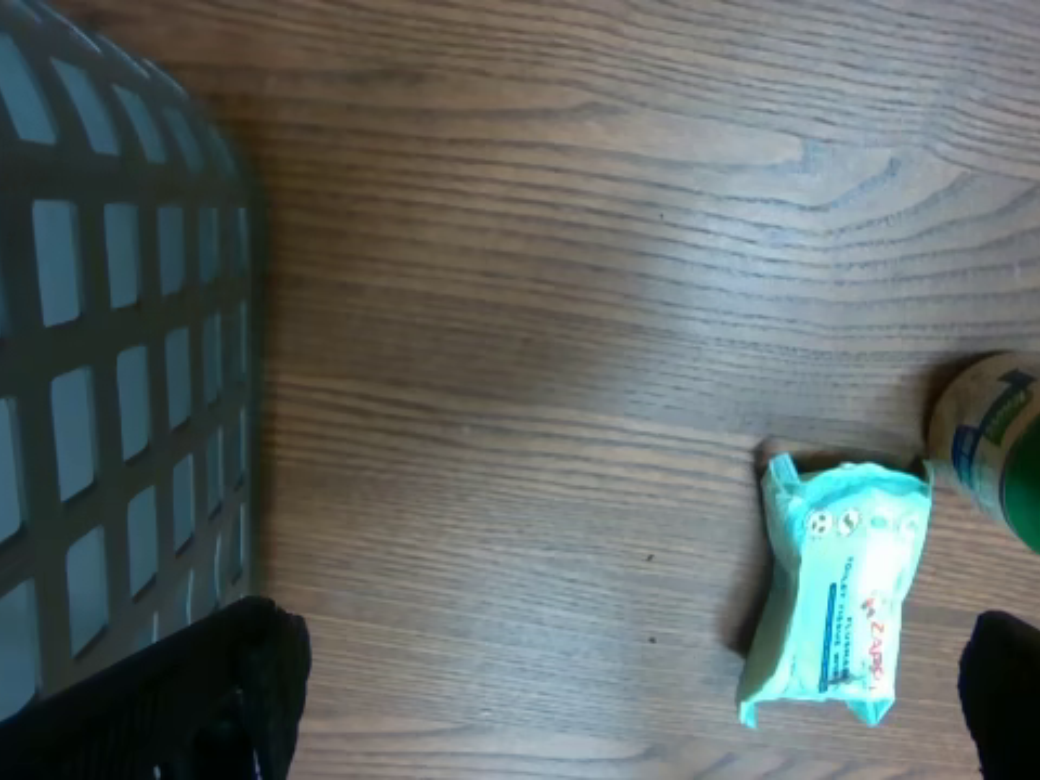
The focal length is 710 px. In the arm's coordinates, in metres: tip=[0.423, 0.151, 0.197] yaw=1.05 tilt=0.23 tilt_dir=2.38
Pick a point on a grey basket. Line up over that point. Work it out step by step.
Grey basket: pixel (92, 191)
Where the gripper would land: (597, 361)
Error right in the picture ≈ -0.107 m
Error up in the picture ≈ 0.061 m
Picture right, in the arm's axes = (cos(yaw), sin(yaw)) = (cos(1.05), sin(1.05)) = (0.498, 0.867)
Picture up, in the arm's axes = (-sin(yaw), cos(yaw)) = (-0.867, 0.498)
Move = error right × picture right + error up × picture up = -0.107 × (0.498, 0.867) + 0.061 × (-0.867, 0.498) = (-0.106, -0.062) m
Goal = tip + move = (0.423, 0.151) + (-0.106, -0.062) = (0.317, 0.089) m
Length of the move = √((-0.106)² + (-0.062)²) = 0.123 m
Lined up already (within 0.02 m)? 0.123 ≥ 0.02, so no
